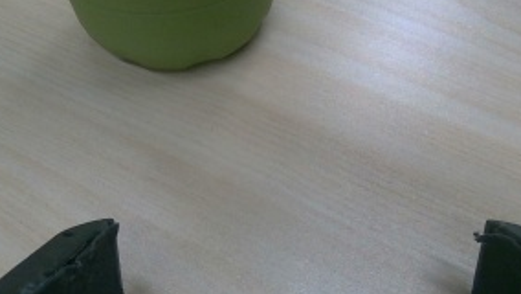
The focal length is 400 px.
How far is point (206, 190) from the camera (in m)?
0.117
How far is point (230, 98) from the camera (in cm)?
13.4
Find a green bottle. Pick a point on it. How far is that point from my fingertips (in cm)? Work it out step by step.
Where the fingertips would meet: at (289, 232), depth ≈ 11.2 cm
Green bottle: at (169, 24), depth ≈ 11.8 cm
Forward = object depth - fingertip depth = 11.8 - 11.2 = 0.6 cm
Right of the fingertips ≈ -3.5 cm
Down from the fingertips ≈ -6.1 cm
Straight-line distance = sqrt(forward^2 + right^2 + down^2) = sqrt(0.6^2 + (-3.5)^2 + (-6.1)^2) = 7.1 cm
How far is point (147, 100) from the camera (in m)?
0.133
